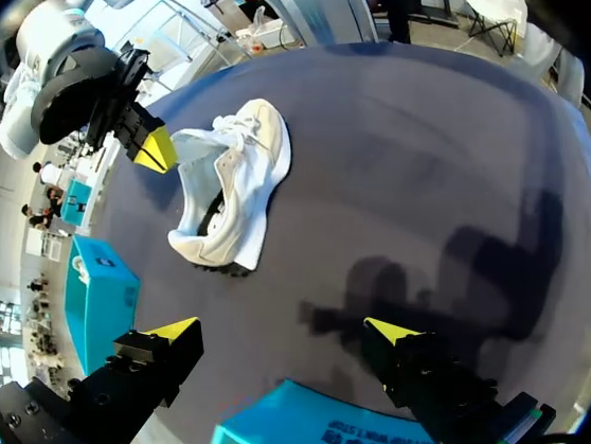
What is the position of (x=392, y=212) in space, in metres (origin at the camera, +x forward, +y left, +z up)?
(0.260, -0.120, 0.013)

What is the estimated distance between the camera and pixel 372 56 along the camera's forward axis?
1.119 ft

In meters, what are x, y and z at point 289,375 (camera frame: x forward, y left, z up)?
(0.248, 0.005, -0.203)

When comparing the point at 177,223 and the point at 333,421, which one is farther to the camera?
the point at 177,223

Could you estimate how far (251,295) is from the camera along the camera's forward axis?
30.3 cm

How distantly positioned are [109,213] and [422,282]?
929 millimetres

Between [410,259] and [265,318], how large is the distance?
0.670ft

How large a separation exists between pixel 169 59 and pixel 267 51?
6.791ft

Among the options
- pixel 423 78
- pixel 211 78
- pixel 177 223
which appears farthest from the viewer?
pixel 211 78

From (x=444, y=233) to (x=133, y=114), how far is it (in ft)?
1.16

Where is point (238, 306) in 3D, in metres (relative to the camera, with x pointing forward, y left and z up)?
(0.306, 0.083, -0.124)

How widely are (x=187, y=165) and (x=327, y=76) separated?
30.6cm

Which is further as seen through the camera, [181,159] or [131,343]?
[181,159]

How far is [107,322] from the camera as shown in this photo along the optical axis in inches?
13.33

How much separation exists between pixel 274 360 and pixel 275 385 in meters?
0.04

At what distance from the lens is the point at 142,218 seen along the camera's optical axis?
0.48 m

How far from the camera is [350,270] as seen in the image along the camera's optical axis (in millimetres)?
261

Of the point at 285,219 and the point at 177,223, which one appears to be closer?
the point at 285,219

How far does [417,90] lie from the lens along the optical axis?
28.7cm

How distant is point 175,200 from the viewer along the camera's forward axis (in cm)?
43.6

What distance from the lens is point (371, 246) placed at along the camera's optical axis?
0.26 metres

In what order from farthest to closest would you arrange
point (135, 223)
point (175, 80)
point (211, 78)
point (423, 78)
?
point (175, 80) → point (211, 78) → point (135, 223) → point (423, 78)

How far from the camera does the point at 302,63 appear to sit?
1.334 feet
